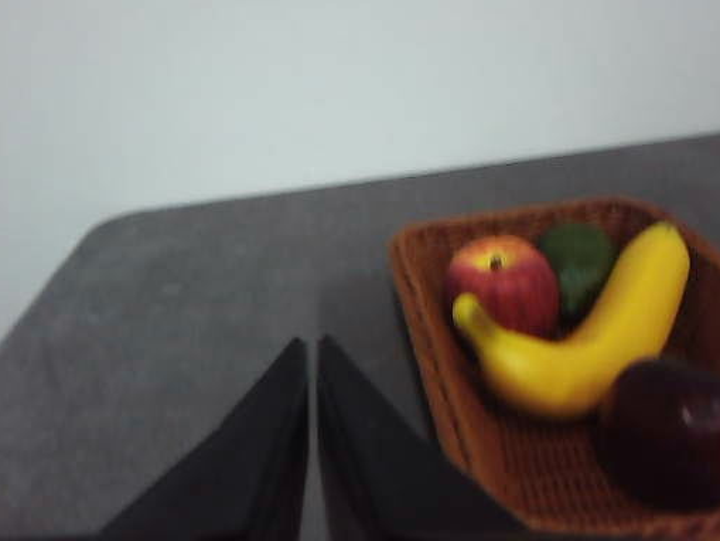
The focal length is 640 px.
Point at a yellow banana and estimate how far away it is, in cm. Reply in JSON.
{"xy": [593, 322], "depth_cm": 36.5}
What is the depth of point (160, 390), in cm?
44.2
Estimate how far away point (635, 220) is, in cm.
45.7
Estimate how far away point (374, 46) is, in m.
0.703
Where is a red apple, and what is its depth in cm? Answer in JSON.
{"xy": [502, 285], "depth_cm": 37.4}
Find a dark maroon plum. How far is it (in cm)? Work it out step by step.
Pixel: (675, 429)
Edge pixels: (643, 500), (707, 371)
Size in the image = sqrt((707 - 643)^2 + (500 - 371)^2) = 144 px
True size: about 6.5 cm
Distance from the camera = focal length * true size / size in the image = 640 * 6.5 / 144 = 28.9 cm
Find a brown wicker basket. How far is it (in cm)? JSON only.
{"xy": [529, 456], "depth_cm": 33.1}
